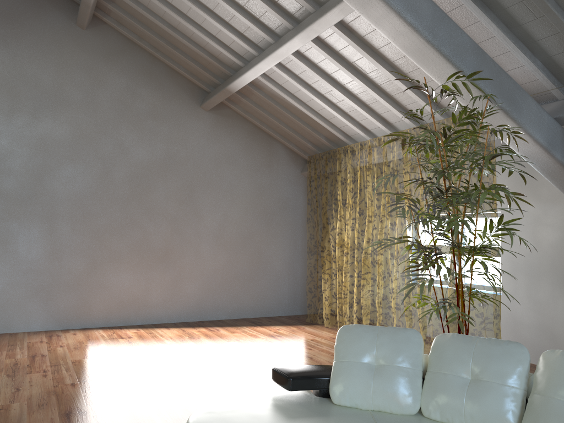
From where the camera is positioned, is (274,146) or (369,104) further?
(274,146)

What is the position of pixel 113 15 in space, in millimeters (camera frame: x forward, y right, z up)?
(6578, -2273, 2644)

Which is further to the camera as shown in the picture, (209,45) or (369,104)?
(209,45)

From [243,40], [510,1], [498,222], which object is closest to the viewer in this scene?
[498,222]

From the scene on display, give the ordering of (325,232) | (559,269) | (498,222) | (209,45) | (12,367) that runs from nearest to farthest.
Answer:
1. (498,222)
2. (12,367)
3. (559,269)
4. (209,45)
5. (325,232)

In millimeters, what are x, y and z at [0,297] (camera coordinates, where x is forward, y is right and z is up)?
(6155, -3550, -1086)

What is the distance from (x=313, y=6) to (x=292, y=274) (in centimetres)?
458

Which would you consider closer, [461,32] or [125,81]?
[461,32]

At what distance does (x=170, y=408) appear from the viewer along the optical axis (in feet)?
11.7

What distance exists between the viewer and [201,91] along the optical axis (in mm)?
7488

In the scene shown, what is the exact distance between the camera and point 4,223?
621 centimetres

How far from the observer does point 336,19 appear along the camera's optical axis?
4306 mm

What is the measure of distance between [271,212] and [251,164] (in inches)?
33.3

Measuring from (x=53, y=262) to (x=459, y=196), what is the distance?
17.5 ft

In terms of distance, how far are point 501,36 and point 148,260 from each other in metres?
5.25

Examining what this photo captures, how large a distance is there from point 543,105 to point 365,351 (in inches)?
124

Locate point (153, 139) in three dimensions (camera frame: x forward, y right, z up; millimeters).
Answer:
(7125, -1868, 1056)

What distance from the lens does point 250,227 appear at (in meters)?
7.78

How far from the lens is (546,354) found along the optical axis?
2168 millimetres

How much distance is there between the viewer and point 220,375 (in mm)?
4472

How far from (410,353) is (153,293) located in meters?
5.15

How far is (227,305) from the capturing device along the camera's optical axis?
7.54 meters

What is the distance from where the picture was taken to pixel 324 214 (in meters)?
26.4
